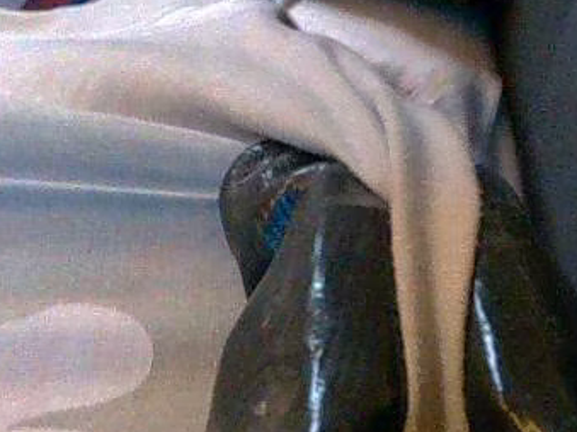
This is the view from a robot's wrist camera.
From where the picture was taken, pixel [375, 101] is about 8.9cm away.
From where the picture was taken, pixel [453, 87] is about 56.7cm away.
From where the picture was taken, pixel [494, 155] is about 52.9cm away.
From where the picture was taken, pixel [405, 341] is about 6.1cm away.
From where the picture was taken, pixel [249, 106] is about 10.9cm away.
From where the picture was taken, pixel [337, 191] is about 7.2cm away.
